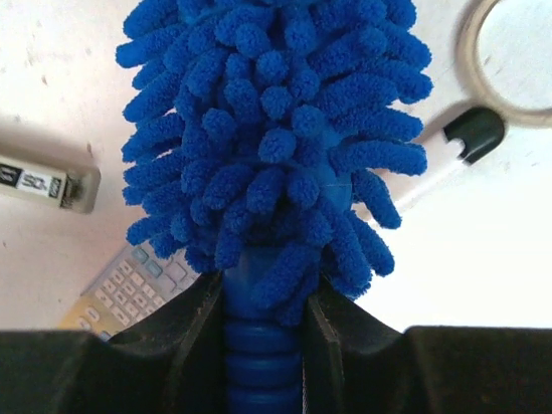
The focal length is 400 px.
(1) Point 167,72 or point 43,189: which one is farther away from the camera?
Solution: Point 43,189.
(2) Quick check: how far is point 461,105 from point 289,333?
Solution: 8.0 in.
(3) Say the depth of point 116,249.
Solution: 10.8 in.
(4) Need depth of point 289,333 from the camera.
Solution: 4.3 in.
(5) Given point 395,83 and point 461,105, return the one farther from the camera.
Solution: Point 461,105.
(6) So how far away from us is point 236,157 in this picture?
Solution: 4.3 in.
(7) Find the real distance, not the image one, between point 395,83 and point 43,189.
Solution: 8.8 in.
